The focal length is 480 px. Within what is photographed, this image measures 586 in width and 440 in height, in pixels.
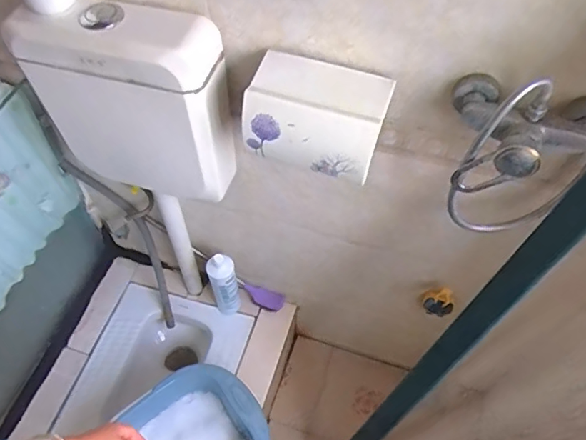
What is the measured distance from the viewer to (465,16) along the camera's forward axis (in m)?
0.676

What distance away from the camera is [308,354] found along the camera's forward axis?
154.8cm

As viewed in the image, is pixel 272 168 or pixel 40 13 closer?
pixel 40 13

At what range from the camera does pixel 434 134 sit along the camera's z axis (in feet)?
2.710

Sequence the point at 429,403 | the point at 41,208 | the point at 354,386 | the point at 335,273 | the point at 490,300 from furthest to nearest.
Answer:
the point at 354,386
the point at 335,273
the point at 41,208
the point at 429,403
the point at 490,300

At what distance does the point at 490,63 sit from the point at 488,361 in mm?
466

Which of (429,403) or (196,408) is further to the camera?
(196,408)

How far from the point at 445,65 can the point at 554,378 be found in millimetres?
488

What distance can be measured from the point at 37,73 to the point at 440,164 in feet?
2.332

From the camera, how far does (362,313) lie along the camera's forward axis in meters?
1.405

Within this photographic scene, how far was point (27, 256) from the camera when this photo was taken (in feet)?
3.816

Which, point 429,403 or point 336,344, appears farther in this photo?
point 336,344

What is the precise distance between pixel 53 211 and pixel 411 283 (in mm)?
942

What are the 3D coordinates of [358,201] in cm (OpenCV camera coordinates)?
(13.5, -3.4, 102.7)

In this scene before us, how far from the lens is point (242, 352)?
1390 mm

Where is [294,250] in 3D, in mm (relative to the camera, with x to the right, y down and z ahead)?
(2, 84, 1289)

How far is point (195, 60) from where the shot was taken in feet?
2.524

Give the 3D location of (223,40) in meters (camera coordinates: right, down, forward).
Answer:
(-0.114, -0.284, 0.801)

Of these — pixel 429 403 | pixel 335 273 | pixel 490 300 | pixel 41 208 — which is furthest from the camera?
pixel 335 273

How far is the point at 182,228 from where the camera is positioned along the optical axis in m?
1.254

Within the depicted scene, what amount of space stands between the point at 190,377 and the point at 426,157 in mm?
783

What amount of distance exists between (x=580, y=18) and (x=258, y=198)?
2.198ft

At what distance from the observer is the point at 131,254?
151.2 cm
